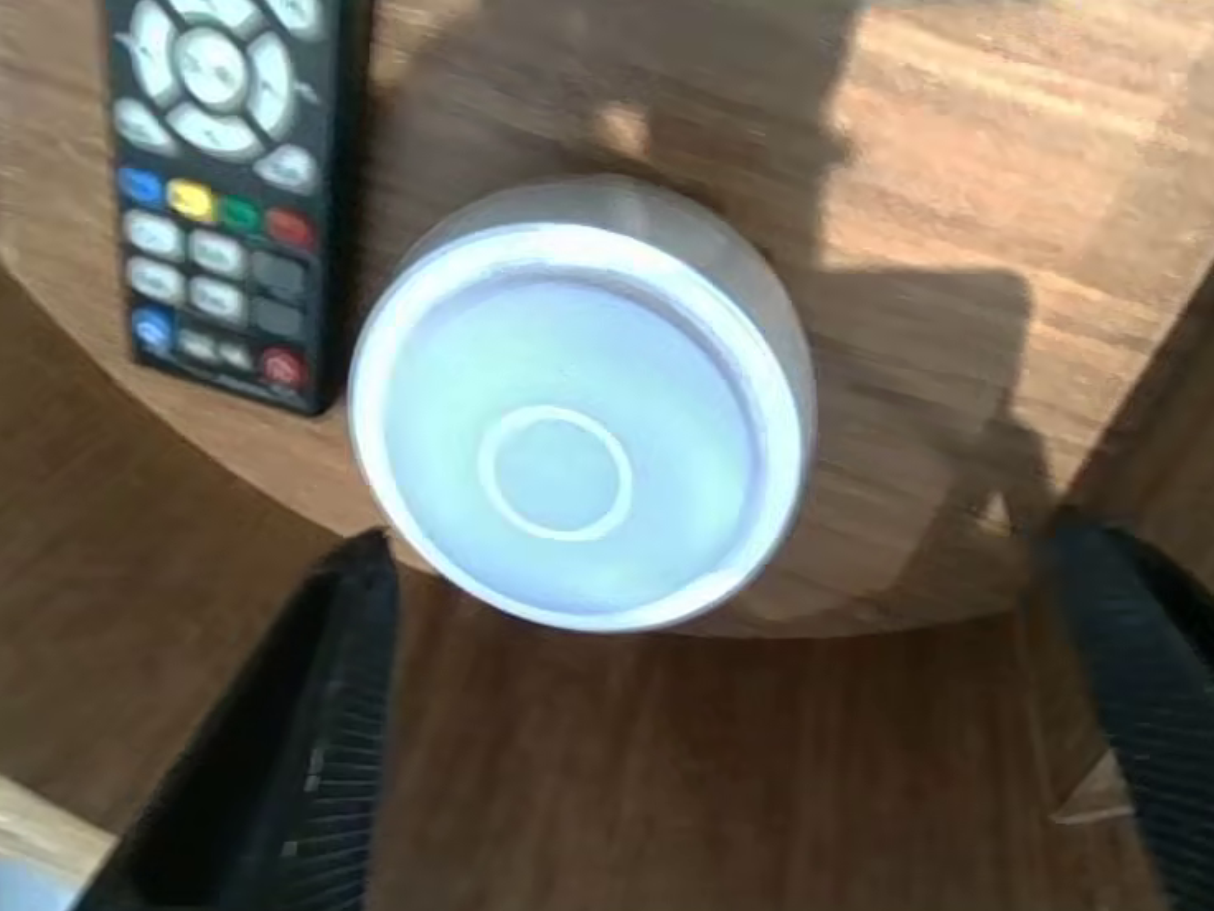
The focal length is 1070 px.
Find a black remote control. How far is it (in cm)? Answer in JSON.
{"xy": [218, 172], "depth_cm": 21.9}
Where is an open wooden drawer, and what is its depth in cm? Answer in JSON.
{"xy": [655, 880], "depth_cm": 21.3}
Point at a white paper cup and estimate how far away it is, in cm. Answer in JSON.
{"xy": [581, 434], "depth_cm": 17.9}
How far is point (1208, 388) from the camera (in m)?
0.193
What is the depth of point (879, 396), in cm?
22.6
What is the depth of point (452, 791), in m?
0.231
